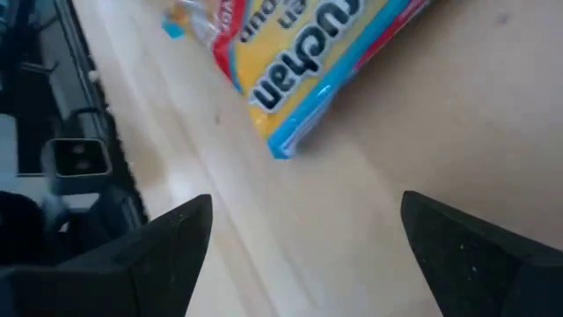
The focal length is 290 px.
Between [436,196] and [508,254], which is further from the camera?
[436,196]

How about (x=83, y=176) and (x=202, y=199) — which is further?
(x=83, y=176)

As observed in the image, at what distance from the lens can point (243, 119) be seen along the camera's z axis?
178 millimetres

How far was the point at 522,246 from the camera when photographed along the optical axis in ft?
0.207

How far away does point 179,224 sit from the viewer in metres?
0.076

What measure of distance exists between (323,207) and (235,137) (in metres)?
0.073

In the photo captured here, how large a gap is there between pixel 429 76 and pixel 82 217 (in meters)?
0.322

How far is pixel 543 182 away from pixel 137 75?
29.1 cm

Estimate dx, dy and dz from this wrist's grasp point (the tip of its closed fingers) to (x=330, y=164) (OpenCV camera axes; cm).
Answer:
(1.3, -1.6, 3.1)

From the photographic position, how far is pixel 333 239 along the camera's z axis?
139 mm

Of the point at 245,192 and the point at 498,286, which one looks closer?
the point at 498,286

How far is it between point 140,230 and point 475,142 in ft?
0.371

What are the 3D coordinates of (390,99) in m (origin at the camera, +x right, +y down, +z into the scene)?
(0.047, -0.026, 0.122)

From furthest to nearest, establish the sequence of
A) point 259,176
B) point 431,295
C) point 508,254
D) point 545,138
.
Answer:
point 259,176, point 431,295, point 545,138, point 508,254

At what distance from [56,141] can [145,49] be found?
4.46 inches

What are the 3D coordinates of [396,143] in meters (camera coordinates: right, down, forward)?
(0.049, -0.006, 0.121)

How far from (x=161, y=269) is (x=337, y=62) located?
0.292 ft

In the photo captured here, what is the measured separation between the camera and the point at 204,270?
0.202 meters

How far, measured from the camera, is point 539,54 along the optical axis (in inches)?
3.65

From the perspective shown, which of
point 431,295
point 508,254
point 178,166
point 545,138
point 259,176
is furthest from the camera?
point 178,166

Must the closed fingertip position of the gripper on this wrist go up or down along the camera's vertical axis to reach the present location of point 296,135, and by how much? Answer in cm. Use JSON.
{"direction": "up", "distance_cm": 2.9}

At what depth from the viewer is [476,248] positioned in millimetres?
72

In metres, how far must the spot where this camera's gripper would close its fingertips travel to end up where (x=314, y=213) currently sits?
0.038

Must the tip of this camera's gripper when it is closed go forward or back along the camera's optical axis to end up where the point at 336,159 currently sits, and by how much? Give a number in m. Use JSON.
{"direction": "forward", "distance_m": 0.029}

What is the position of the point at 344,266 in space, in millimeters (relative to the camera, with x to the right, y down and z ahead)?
(30, 51, 136)

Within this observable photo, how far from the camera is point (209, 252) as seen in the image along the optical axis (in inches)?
7.78

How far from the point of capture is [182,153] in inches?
8.59
